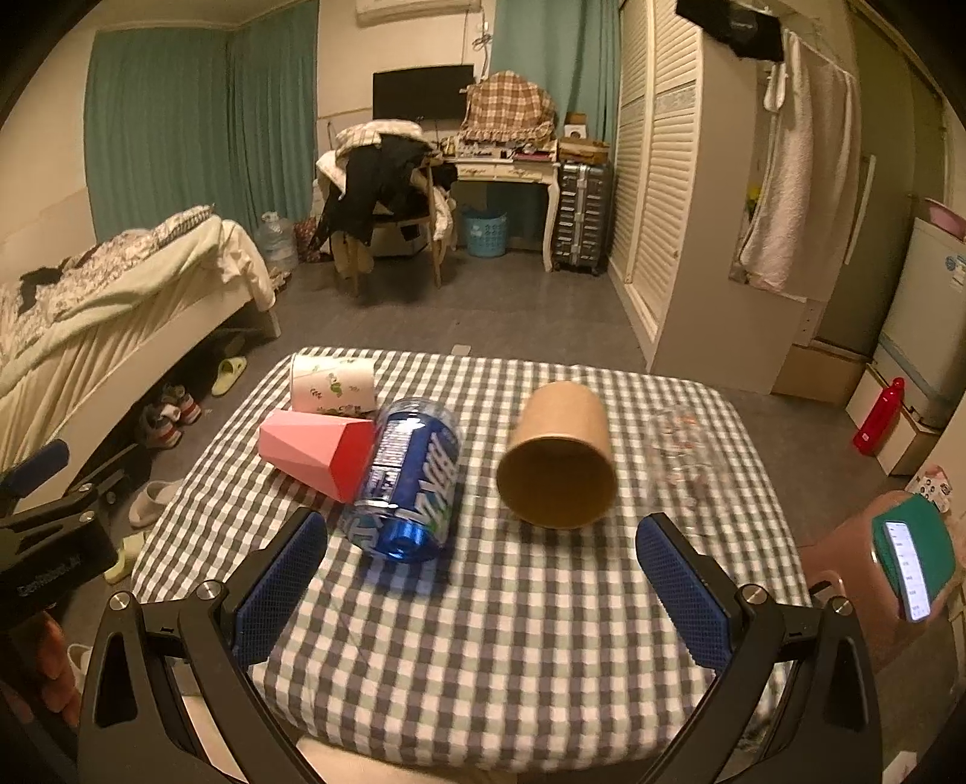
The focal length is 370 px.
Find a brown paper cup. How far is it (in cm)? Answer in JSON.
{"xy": [558, 455], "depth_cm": 30.8}
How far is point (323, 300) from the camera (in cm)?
188.1
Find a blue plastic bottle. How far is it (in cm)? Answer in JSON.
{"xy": [410, 482], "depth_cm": 22.4}
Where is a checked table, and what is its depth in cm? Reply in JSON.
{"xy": [514, 651], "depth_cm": 19.5}
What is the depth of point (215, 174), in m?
2.16
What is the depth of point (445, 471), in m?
0.26
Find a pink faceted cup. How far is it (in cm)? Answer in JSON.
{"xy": [314, 450], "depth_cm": 25.3}
